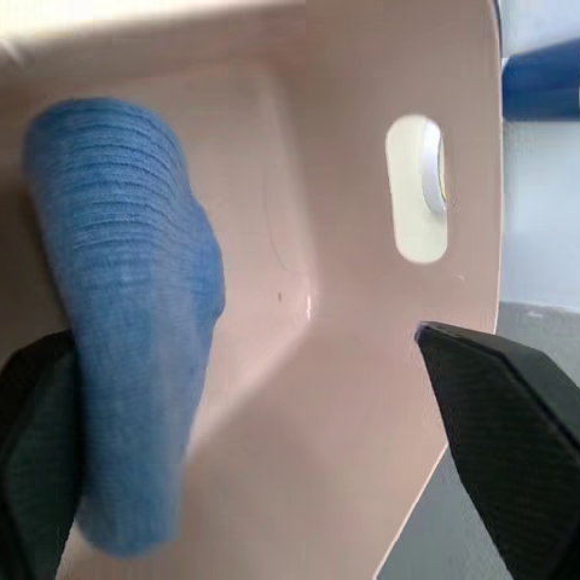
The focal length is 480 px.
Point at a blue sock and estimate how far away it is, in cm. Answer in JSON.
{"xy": [131, 302], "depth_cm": 7.8}
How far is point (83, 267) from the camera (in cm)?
7.8
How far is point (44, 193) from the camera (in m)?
0.082
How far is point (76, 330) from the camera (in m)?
0.078
